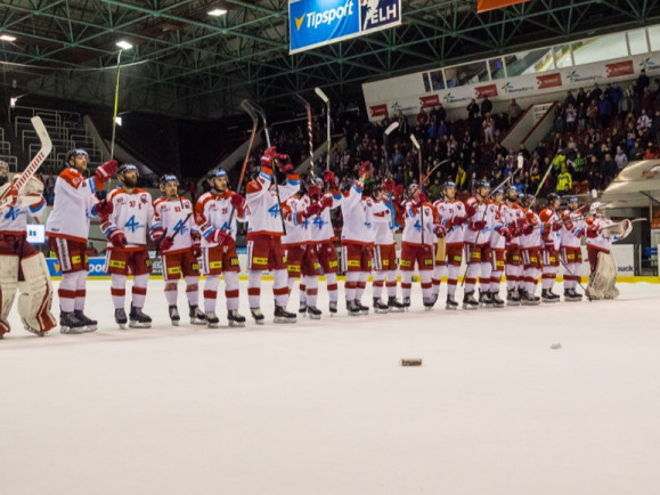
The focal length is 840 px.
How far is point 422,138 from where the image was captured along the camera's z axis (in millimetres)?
28685

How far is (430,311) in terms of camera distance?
10.8 meters

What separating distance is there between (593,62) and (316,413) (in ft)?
80.3

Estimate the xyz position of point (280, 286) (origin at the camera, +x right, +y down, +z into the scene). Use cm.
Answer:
(-53, 43, 923)

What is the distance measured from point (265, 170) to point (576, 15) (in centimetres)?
2077

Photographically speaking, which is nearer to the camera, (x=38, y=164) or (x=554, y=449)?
(x=554, y=449)

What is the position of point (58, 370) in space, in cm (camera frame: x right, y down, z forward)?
(-170, 77, 531)

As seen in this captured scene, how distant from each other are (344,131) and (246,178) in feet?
13.4

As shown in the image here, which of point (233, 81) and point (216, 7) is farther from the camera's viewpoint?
point (233, 81)

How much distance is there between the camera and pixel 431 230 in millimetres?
11088

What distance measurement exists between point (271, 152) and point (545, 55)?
20250 mm

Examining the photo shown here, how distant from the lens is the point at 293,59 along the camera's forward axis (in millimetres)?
30464

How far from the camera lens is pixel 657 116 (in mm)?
22666

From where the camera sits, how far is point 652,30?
24.6m

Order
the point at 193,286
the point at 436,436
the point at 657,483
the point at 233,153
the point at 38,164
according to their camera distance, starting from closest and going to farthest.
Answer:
the point at 657,483 → the point at 436,436 → the point at 38,164 → the point at 193,286 → the point at 233,153

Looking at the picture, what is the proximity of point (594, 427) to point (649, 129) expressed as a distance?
2122 centimetres

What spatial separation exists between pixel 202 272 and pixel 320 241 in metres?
1.65

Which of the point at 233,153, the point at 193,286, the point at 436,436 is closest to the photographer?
the point at 436,436

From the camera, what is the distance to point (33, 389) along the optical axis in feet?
14.9

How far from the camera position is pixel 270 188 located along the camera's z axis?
9153 mm

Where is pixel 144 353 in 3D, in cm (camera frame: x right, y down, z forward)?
(-137, 78, 627)

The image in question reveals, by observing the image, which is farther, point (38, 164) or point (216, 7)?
point (216, 7)

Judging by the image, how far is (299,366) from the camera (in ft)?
17.7
